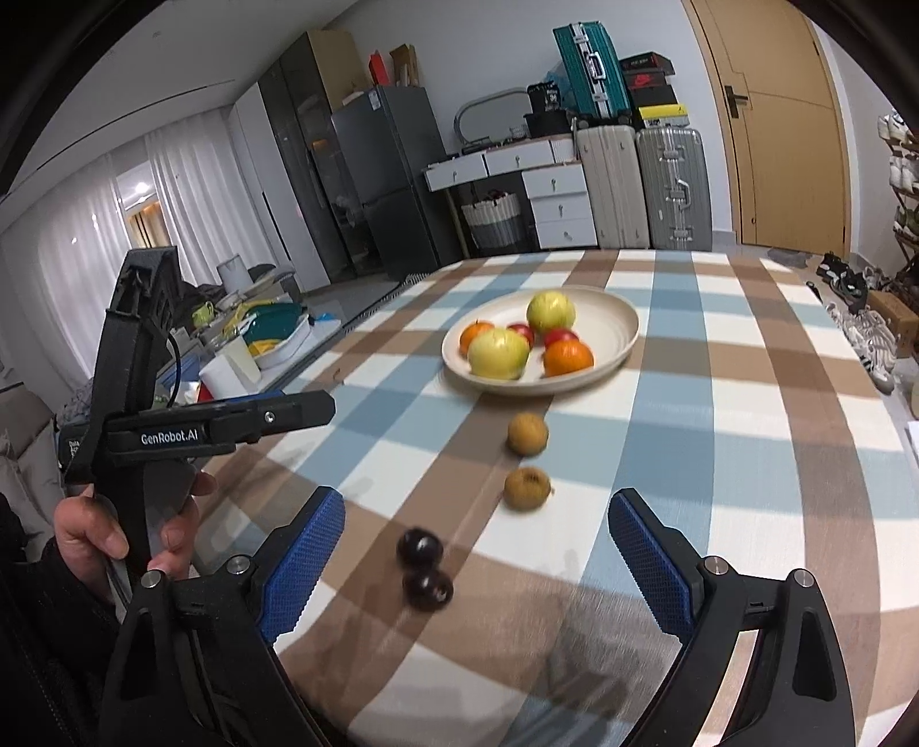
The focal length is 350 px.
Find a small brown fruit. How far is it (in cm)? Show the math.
Location: (528, 434)
Opposite edges: (527, 412), (527, 456)
Size in pixels = 456 - 412 = 44 px
Real size ≈ 2.9 cm
Distance = focal length · real size / size in pixels = 350 · 2.9 / 44 = 23.1 cm
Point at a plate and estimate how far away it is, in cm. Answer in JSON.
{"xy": [607, 320], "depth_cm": 35.1}
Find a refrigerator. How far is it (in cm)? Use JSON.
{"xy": [387, 130], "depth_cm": 169.4}
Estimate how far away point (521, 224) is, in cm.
195.3
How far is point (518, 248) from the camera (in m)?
2.007
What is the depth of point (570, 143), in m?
1.448
